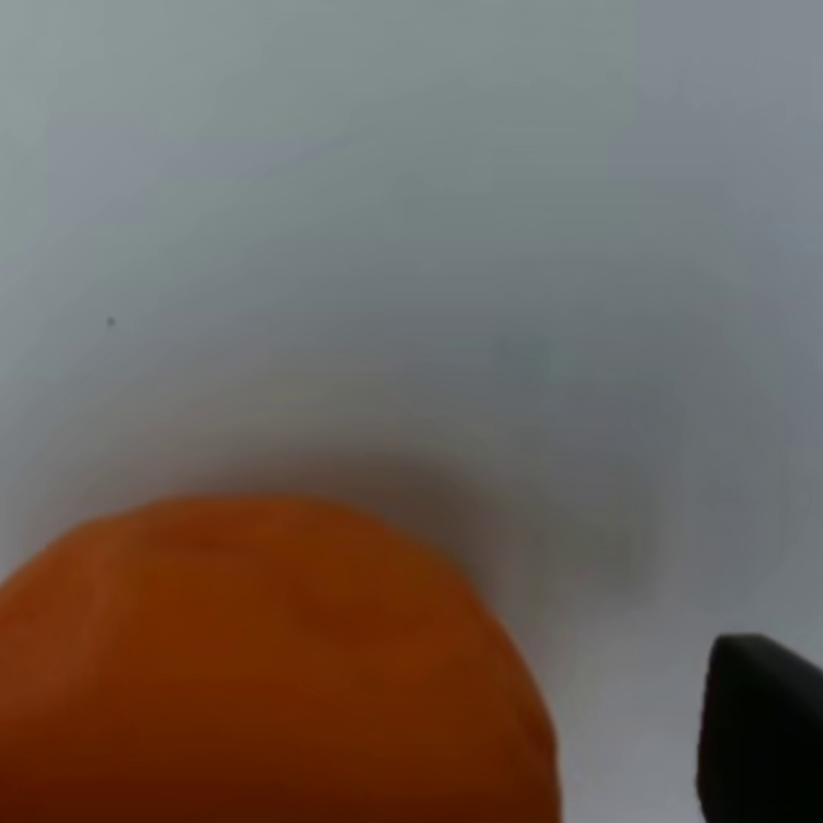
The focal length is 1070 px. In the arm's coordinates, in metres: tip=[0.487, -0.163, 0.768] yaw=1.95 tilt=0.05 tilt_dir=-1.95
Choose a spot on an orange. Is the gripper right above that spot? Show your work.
Orange: pixel (260, 667)
Going straight down, the gripper lands at: (296, 689)
Gap right in the image ~ -0.005 m
Gap up in the image ~ 0.013 m
Image right, in the arm's axes = (cos(yaw), sin(yaw)) = (cos(1.95), sin(1.95)) = (-0.370, 0.929)
Image up, in the arm's axes = (-sin(yaw), cos(yaw)) = (-0.929, -0.370)
Move = gap right * image right + gap up * image up = -0.005 * (-0.370, 0.929) + 0.013 * (-0.929, -0.370) = (-0.010, -0.009) m
Goal = tip + move = (0.487, -0.163) + (-0.010, -0.009) = (0.477, -0.172) m
Distance to move = sqrt((-0.010)**2 + (-0.009)**2) = 0.013 m
Lined up (within 0.02 m)? 0.013 < 0.02, so yes
